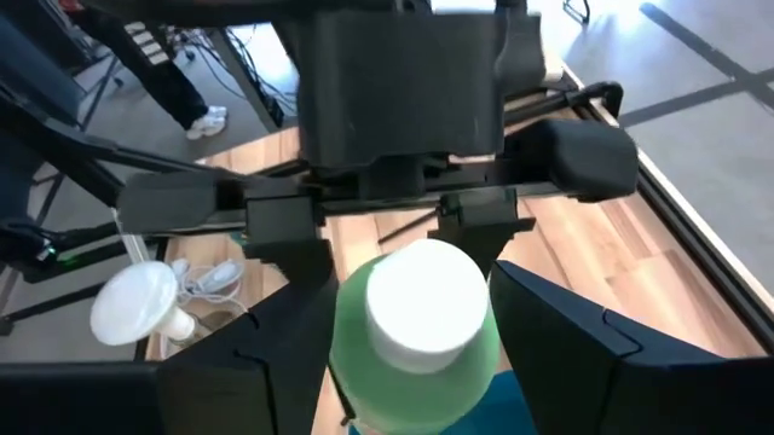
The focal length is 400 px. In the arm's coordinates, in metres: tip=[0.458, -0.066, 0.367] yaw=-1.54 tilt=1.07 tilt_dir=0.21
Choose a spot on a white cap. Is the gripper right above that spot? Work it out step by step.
White cap: pixel (426, 290)
Where the gripper would land: (423, 280)
Gap right in the picture ~ 0.005 m
Gap up in the picture ~ -0.013 m
Picture right, in the arm's axes = (cos(yaw), sin(yaw)) = (cos(-1.54), sin(-1.54)) = (0.031, -1.000)
Picture up, in the arm's axes = (-sin(yaw), cos(yaw)) = (1.000, 0.031)
Move = gap right * picture right + gap up * picture up = 0.005 * (0.031, -1.000) + (-0.013) * (1.000, 0.031) = (-0.013, -0.005) m
Goal = tip + move = (0.458, -0.066) + (-0.013, -0.005) = (0.445, -0.071) m
Length of the move = sqrt((-0.013)**2 + (-0.005)**2) = 0.014 m
Lined up (within 0.02 m)? 0.014 < 0.02, so yes
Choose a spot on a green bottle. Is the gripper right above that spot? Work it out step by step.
Green bottle: pixel (415, 349)
Where the gripper would land: (423, 280)
Gap right in the picture ~ 0.001 m
Gap up in the picture ~ -0.025 m
Picture right, in the arm's axes = (cos(yaw), sin(yaw)) = (cos(-1.54), sin(-1.54)) = (0.031, -1.000)
Picture up, in the arm's axes = (-sin(yaw), cos(yaw)) = (1.000, 0.031)
Move = gap right * picture right + gap up * picture up = 0.001 * (0.031, -1.000) + (-0.025) * (1.000, 0.031) = (-0.025, -0.002) m
Goal = tip + move = (0.458, -0.066) + (-0.025, -0.002) = (0.433, -0.068) m
Length of the move = sqrt((-0.025)**2 + (-0.002)**2) = 0.025 m
Lined up (within 0.02 m)? 0.025 >= 0.02, so no
